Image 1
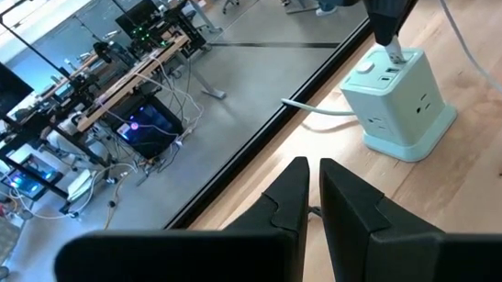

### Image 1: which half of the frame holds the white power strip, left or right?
right

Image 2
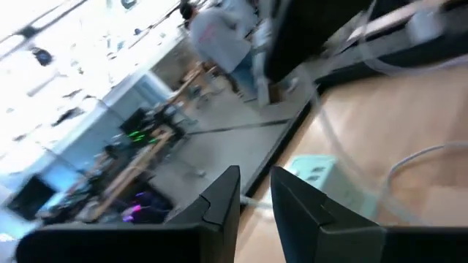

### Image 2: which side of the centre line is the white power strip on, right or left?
right

